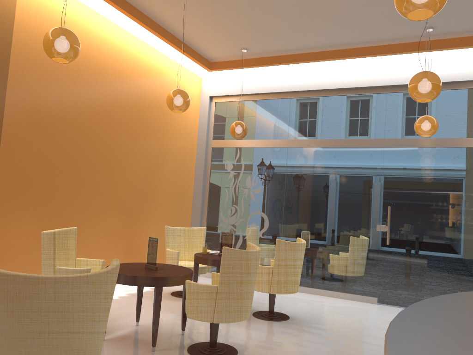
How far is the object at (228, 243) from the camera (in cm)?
572.7
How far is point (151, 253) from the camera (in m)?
4.17
